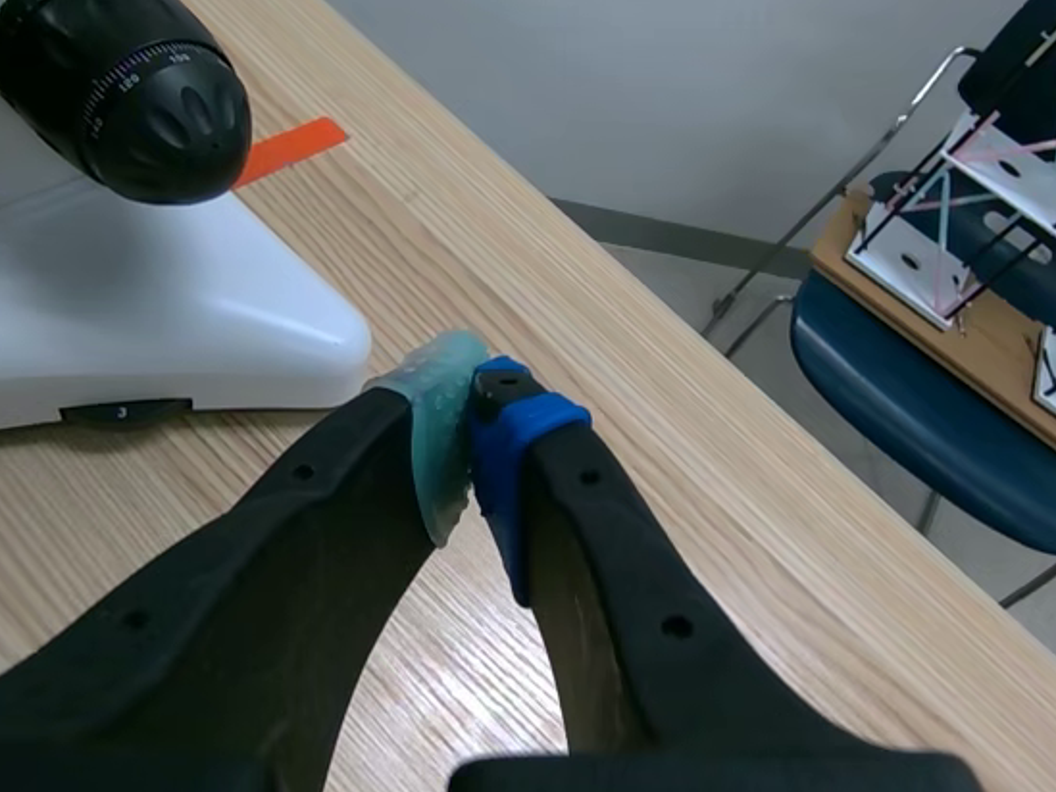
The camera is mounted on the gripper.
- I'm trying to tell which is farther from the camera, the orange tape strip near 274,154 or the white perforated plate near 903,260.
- the white perforated plate
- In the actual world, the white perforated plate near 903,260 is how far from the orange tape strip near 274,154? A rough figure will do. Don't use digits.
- eighty-three centimetres
